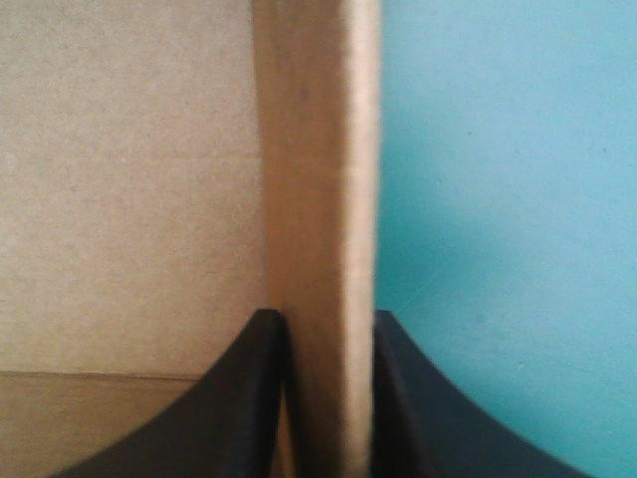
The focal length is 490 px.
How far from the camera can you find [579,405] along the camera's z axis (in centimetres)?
16.7

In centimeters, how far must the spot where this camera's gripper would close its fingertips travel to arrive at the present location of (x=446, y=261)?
6.2

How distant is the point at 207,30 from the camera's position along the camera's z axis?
0.487 feet

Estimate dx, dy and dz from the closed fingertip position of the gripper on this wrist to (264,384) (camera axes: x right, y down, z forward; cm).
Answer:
(-1.1, -0.1, -3.1)

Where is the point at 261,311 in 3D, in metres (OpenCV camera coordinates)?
(-0.013, 0.022, 0.116)

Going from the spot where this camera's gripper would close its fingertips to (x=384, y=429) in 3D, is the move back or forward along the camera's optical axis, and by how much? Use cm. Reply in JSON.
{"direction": "back", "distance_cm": 3.1}

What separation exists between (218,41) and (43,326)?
112mm

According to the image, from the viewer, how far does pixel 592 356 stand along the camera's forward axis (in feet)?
0.537

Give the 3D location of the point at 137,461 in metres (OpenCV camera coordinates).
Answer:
(-0.022, 0.030, 0.061)

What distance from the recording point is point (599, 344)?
6.41 inches

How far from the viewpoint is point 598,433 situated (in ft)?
0.551

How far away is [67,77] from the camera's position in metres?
0.157

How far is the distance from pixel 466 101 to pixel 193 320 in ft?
0.370

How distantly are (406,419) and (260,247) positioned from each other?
0.296ft

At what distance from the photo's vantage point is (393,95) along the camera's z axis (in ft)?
0.516

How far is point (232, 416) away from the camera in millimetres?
74

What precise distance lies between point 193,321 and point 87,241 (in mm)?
44

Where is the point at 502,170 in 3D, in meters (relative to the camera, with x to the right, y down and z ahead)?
(0.059, -0.014, 0.157)

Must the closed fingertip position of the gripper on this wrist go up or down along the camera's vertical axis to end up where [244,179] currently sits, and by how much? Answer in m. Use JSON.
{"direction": "up", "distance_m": 0.043}

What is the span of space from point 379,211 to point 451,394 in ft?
0.287

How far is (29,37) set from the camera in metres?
0.156
